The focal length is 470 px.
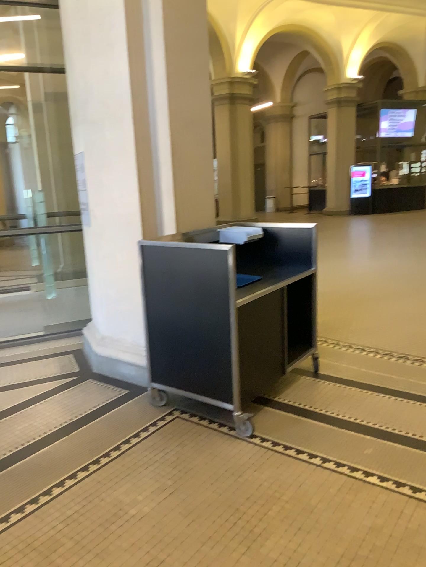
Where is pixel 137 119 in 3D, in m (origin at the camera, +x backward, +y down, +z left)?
(-3.46, -1.16, 0.55)

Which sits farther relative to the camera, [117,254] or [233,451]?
[117,254]

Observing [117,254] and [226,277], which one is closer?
[226,277]

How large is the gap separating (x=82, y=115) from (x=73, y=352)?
7.12 feet

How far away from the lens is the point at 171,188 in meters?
3.56

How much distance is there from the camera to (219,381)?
2.95 m

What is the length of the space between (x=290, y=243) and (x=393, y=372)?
4.22ft

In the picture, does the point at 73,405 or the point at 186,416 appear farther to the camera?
the point at 73,405

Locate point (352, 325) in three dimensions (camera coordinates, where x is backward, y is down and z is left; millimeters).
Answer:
(-4805, 493, -1432)

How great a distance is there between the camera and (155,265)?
303 centimetres

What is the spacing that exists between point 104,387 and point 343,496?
204 centimetres

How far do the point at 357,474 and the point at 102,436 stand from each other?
1531 millimetres

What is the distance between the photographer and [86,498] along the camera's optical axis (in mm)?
2393

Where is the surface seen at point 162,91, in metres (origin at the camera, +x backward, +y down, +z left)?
(-3.42, -1.35, 0.36)

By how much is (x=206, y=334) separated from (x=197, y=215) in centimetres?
124

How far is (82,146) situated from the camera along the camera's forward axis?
3.74 m

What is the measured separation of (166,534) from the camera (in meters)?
2.13

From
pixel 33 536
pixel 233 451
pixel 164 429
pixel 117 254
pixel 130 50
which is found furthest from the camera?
pixel 117 254

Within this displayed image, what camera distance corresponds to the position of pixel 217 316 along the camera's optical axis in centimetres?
286

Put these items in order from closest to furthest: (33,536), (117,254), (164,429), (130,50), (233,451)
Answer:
(33,536)
(233,451)
(164,429)
(130,50)
(117,254)

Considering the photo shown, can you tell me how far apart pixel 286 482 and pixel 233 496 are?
0.29 meters

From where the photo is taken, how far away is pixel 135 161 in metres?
3.48

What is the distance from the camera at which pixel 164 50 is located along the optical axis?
338 centimetres
